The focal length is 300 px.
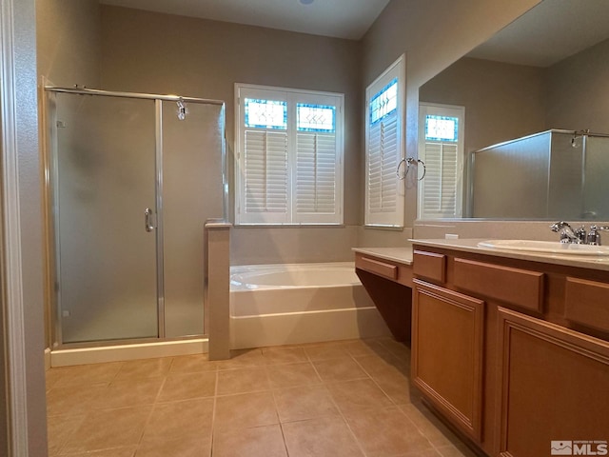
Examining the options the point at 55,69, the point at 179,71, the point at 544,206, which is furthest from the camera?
the point at 179,71

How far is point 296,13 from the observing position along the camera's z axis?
2.89 m

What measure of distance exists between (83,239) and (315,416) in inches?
78.2

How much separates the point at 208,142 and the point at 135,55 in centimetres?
144

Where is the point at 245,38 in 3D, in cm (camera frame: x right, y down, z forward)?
(-61, -198, 309)

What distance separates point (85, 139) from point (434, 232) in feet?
8.60

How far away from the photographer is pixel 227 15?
2.94 meters

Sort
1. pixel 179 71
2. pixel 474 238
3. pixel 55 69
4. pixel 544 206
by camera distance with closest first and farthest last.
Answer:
pixel 544 206, pixel 474 238, pixel 55 69, pixel 179 71

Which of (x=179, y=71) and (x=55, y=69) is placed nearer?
(x=55, y=69)

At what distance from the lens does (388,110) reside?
2.76 metres

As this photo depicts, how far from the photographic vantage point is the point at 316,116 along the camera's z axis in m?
3.30

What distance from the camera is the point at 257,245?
321cm

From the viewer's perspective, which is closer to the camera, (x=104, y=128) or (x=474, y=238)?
(x=474, y=238)

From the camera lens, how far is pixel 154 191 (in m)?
2.25

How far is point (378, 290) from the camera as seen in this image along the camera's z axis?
7.57 ft

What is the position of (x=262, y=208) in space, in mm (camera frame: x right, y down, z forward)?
(-457, -210, 3197)

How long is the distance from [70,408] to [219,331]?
2.78ft

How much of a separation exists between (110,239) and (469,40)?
278cm

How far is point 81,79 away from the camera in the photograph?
2.46 m

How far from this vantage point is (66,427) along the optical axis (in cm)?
140

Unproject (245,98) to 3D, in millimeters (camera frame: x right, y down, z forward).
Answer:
(-625, -1365, 3115)

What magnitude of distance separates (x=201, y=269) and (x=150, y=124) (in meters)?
1.18

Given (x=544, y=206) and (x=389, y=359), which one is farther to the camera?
(x=389, y=359)
